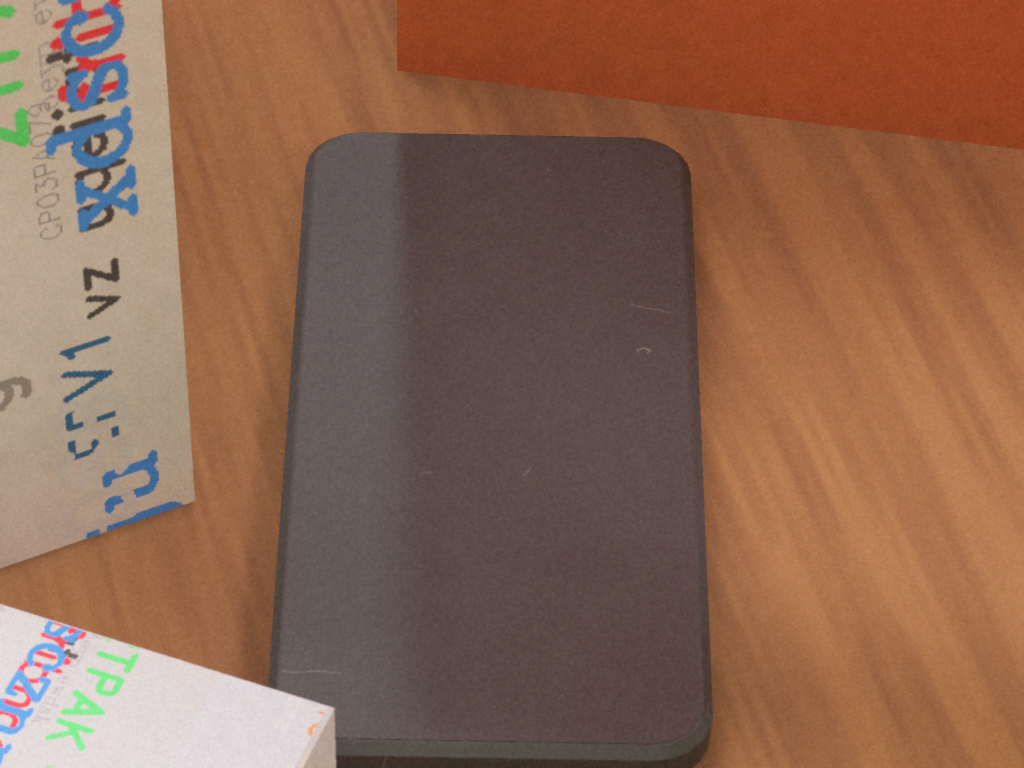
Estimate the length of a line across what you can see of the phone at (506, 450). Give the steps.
Actual span: about 6.9 cm
Edge pixels: (285, 450), (701, 450)
Span in the image = 701 - 285 = 416 px
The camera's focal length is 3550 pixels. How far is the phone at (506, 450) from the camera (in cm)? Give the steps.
Distance from the camera = focal length * actual span / span in the image = 3550 * 6.9 / 416 = 58.9 cm
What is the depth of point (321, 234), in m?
0.625
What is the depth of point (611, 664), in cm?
55.7
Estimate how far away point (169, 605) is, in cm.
57.5
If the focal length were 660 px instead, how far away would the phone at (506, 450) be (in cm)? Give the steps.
Distance from the camera = focal length * actual span / span in the image = 660 * 6.9 / 416 = 10.9 cm
